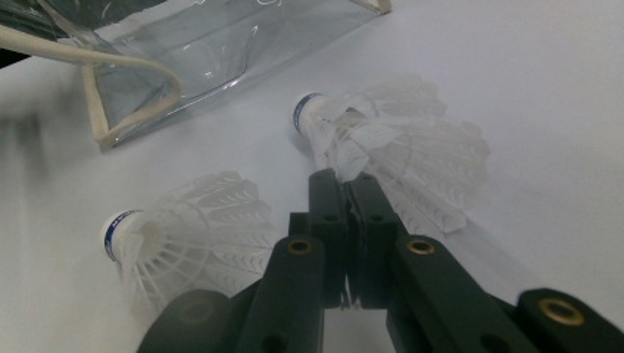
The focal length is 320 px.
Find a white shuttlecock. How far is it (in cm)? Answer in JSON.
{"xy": [373, 146], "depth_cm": 12.9}
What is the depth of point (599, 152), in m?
0.142
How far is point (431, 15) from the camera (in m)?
0.245
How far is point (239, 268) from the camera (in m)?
0.139
